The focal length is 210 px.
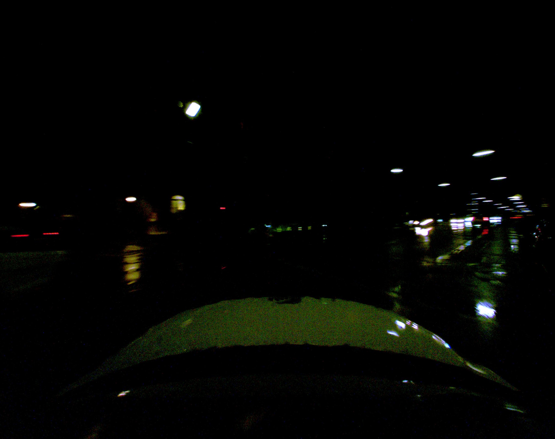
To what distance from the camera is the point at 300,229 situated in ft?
77.1

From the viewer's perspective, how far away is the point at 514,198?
69.7ft

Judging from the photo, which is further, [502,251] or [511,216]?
[511,216]

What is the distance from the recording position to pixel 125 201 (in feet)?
78.5

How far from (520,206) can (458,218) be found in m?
34.9

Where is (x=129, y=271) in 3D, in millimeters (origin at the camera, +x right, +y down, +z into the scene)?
(-4649, 1586, 6331)

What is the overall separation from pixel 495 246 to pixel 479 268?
667cm

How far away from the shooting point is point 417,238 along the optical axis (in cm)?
1457

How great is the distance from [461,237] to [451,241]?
3.47 metres

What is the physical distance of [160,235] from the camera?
21825 millimetres

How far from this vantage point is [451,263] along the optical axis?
7007 millimetres

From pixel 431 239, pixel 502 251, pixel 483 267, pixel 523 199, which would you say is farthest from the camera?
pixel 523 199

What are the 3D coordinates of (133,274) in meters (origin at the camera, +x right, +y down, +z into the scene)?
(-4.29, 1.61, 6.01)

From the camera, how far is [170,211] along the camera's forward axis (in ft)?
76.1

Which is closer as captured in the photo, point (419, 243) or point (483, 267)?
point (483, 267)

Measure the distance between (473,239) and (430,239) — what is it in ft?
13.6

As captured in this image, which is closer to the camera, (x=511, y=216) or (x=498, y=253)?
(x=498, y=253)

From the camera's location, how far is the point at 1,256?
3145mm

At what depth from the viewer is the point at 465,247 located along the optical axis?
33.7 ft

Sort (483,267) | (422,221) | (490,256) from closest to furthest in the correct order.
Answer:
(483,267) < (490,256) < (422,221)

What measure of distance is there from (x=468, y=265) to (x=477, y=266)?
0.26 meters

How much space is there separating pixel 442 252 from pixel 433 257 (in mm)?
1850

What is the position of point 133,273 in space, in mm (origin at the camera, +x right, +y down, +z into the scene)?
(-4310, 1571, 6036)
